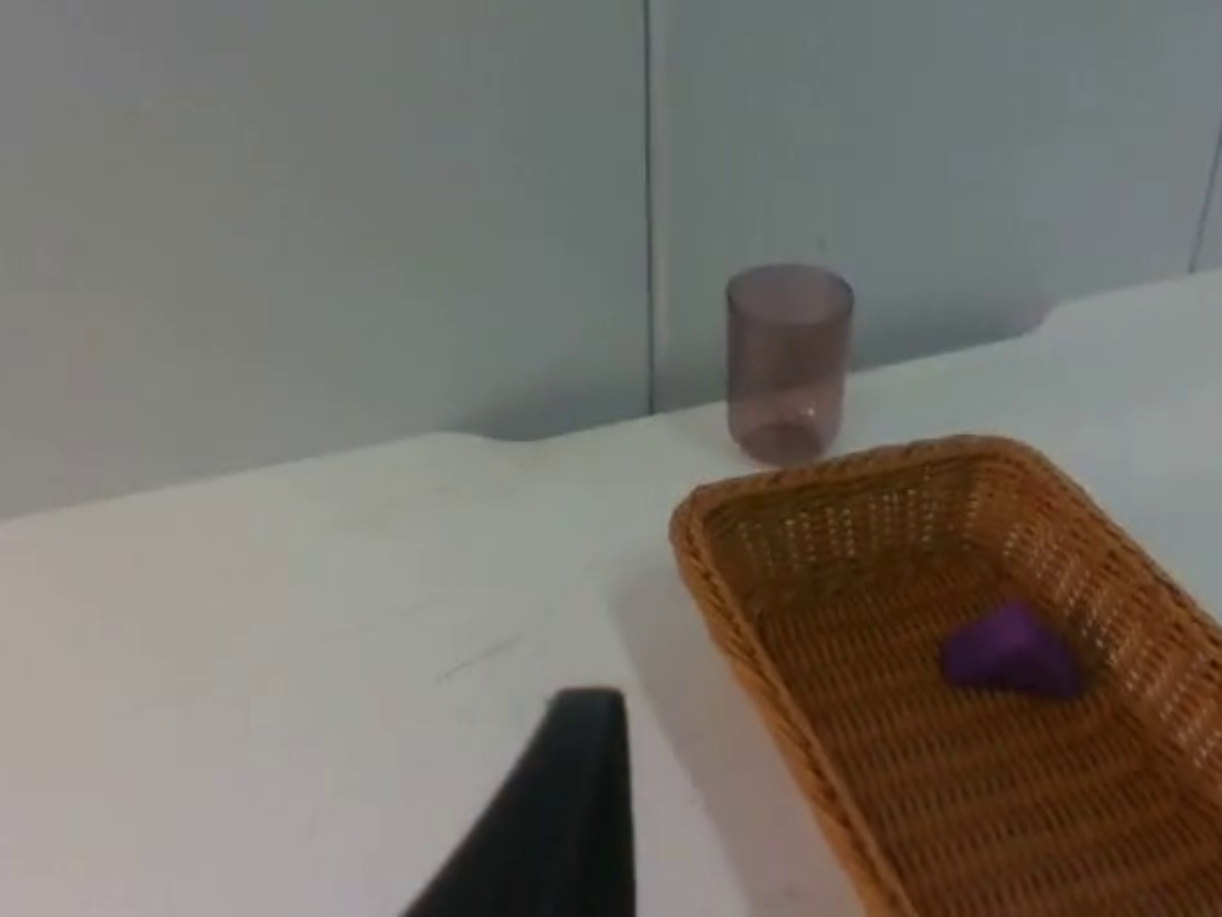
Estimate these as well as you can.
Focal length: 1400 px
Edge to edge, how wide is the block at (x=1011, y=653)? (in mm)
40 mm
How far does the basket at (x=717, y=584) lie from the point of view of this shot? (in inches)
24.0 in
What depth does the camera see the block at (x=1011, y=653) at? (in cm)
62.0 cm
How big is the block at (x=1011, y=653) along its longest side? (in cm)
5.7 cm
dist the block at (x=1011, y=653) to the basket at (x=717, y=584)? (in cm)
13.3 cm
